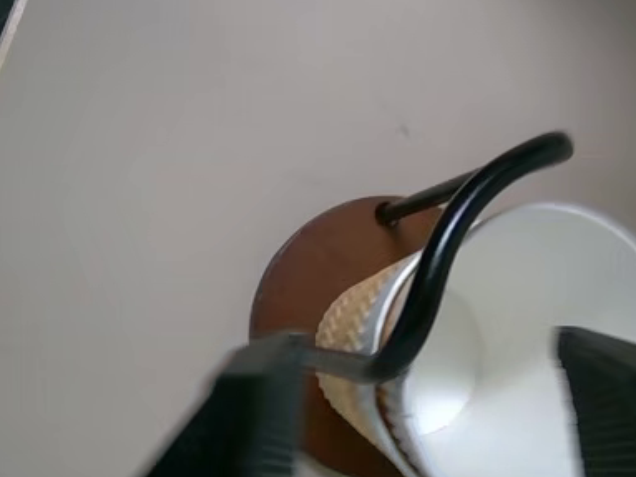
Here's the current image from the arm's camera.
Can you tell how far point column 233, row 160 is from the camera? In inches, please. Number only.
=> 9.8
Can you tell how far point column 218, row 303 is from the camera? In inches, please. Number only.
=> 9.4
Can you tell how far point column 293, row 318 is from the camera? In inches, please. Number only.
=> 9.3
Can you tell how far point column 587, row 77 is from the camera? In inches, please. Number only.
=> 11.8
